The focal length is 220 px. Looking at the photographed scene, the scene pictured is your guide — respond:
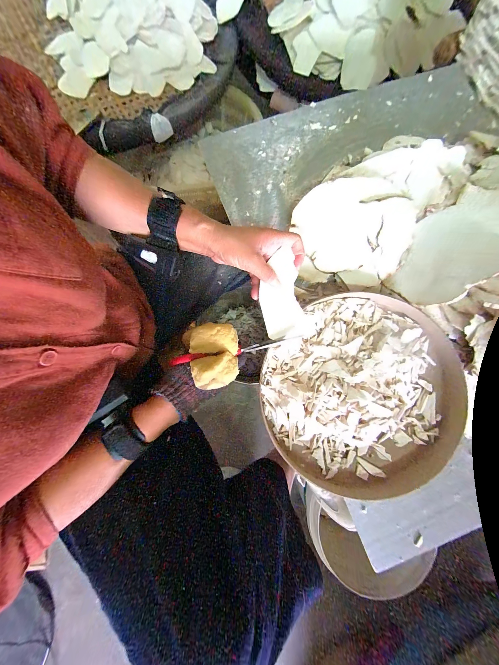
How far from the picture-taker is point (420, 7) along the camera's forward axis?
2.477 ft

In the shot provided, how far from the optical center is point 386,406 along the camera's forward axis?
0.337 m

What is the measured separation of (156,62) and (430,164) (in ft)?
3.132

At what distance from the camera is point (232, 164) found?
42.8 cm

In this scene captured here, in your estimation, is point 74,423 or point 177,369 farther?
point 177,369

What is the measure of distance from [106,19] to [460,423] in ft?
4.472

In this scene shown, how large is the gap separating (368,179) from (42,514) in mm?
588

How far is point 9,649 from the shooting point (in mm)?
606

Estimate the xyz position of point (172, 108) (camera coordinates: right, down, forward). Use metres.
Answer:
(-0.258, -0.751, 0.734)

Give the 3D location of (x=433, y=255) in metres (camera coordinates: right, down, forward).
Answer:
(0.272, -0.114, 0.323)

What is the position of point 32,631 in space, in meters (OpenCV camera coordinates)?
(-0.622, 0.856, 0.627)

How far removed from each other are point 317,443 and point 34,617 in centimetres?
101.9

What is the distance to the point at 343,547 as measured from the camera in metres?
0.624

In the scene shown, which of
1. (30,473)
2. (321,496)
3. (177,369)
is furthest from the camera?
(321,496)

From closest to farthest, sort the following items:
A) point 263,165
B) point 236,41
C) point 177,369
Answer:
point 177,369, point 263,165, point 236,41

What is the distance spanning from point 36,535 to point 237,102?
3.971 ft

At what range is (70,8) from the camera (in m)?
0.702

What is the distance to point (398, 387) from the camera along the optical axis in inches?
13.68

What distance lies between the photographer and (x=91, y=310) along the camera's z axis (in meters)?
0.214

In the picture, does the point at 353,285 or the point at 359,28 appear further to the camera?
the point at 359,28

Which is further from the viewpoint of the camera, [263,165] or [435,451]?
[263,165]

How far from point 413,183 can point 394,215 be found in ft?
0.210

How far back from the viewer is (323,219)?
36.7cm
